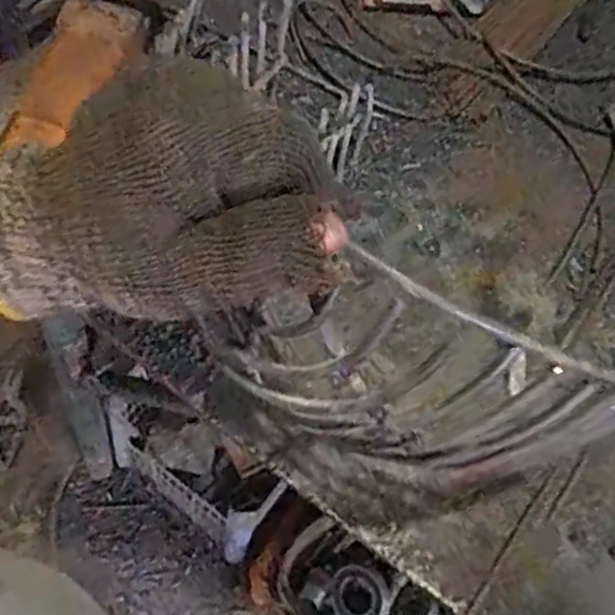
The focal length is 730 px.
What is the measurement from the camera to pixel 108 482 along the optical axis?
132.3 cm

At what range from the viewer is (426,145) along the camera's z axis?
660 millimetres

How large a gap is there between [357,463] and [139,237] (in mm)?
318

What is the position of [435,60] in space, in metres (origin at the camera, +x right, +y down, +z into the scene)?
(0.123, -0.238, 0.692)

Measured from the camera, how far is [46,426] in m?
1.34

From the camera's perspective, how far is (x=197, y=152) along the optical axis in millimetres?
227

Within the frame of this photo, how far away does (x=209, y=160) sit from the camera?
8.97 inches

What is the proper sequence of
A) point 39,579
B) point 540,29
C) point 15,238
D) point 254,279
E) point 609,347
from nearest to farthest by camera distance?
1. point 254,279
2. point 15,238
3. point 39,579
4. point 609,347
5. point 540,29

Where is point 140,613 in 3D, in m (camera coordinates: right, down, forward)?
(-0.280, 0.508, 1.255)

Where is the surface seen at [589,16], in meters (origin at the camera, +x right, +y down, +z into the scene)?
(0.293, -0.303, 0.754)

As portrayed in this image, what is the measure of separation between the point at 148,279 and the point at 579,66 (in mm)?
627

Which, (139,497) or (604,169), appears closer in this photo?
(604,169)

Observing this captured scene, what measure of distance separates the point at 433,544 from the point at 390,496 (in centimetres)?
3.9

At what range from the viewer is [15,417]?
133.9 cm

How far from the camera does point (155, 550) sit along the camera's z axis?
1.29m

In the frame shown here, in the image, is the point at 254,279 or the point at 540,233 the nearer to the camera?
the point at 254,279

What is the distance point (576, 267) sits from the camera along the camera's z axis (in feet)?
2.01

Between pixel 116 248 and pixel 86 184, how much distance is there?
0.081 feet

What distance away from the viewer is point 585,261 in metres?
0.62

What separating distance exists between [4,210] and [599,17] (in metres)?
0.70

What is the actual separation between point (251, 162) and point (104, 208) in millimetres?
52

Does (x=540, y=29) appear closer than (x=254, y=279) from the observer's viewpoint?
No

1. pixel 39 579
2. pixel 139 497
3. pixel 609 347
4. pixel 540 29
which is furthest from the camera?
pixel 139 497
